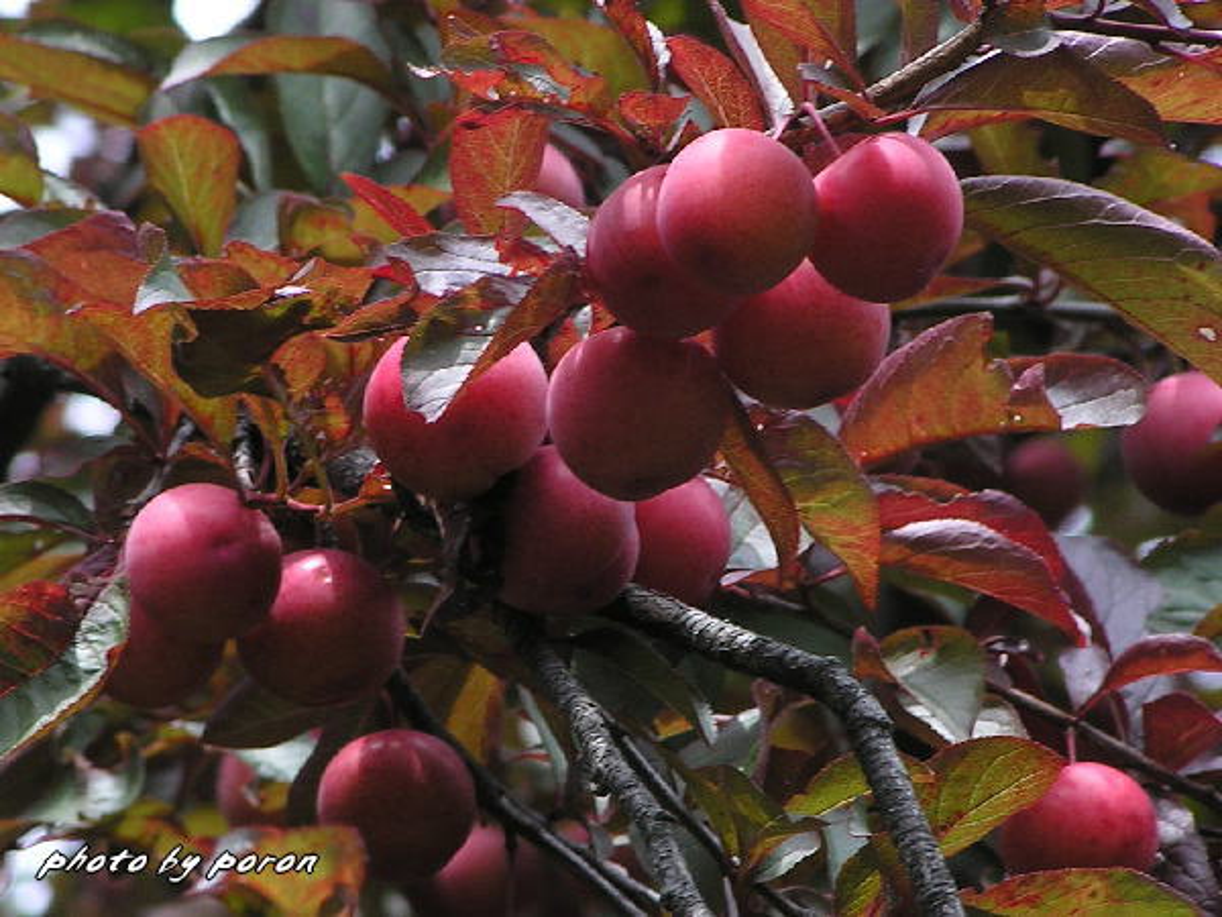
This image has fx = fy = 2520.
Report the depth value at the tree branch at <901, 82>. 46.5 cm
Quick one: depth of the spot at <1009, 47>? 44.2 cm
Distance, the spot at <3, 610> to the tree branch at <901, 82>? 20.6 cm
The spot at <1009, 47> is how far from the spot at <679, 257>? 7.0 cm
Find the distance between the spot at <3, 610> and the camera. 50.5 cm
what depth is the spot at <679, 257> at 43.0 cm
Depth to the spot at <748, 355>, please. 45.7 cm
